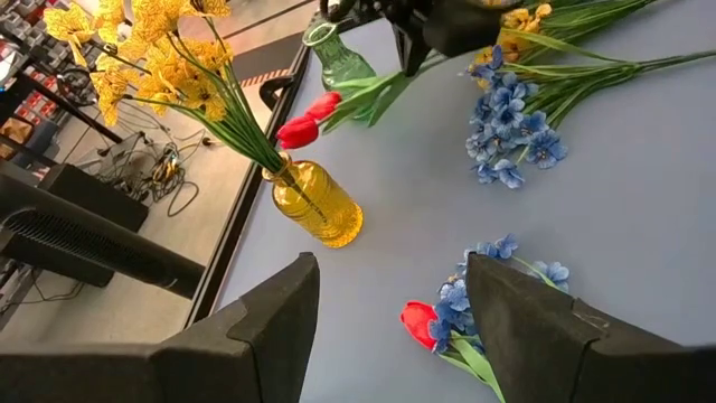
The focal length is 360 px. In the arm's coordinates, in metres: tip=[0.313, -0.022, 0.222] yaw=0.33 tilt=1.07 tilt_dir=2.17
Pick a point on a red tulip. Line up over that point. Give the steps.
Red tulip: pixel (418, 314)
Going straight down, the gripper lands at: (509, 395)
Gap right in the picture ≈ -0.055 m
Gap up in the picture ≈ 0.062 m
Picture right, in the arm's axes = (cos(yaw), sin(yaw)) = (cos(0.33), sin(0.33)) = (0.946, 0.324)
Picture up, in the arm's axes = (-sin(yaw), cos(yaw)) = (-0.324, 0.946)
Move = gap right × picture right + gap up × picture up = -0.055 × (0.946, 0.324) + 0.062 × (-0.324, 0.946) = (-0.072, 0.041) m
Target = tip + move = (0.313, -0.022) + (-0.072, 0.041) = (0.241, 0.019) m
Length of the move = √((-0.072)² + 0.041²) = 0.083 m
Lined up already (within 0.02 m)? 0.083 ≥ 0.02, so no
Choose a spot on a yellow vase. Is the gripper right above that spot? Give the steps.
Yellow vase: pixel (311, 200)
Going straight down, the gripper lands at: (509, 395)
Gap right in the picture ≈ -0.138 m
Gap up in the picture ≈ 0.175 m
Picture right, in the arm's axes = (cos(yaw), sin(yaw)) = (cos(0.33), sin(0.33)) = (0.946, 0.324)
Picture up, in the arm's axes = (-sin(yaw), cos(yaw)) = (-0.324, 0.946)
Move = gap right × picture right + gap up × picture up = -0.138 × (0.946, 0.324) + 0.175 × (-0.324, 0.946) = (-0.187, 0.121) m
Target = tip + move = (0.313, -0.022) + (-0.187, 0.121) = (0.126, 0.099) m
Length of the move = √((-0.187)² + 0.121²) = 0.223 m
Lined up (within 0.02 m)? 0.223 ≥ 0.02, so no
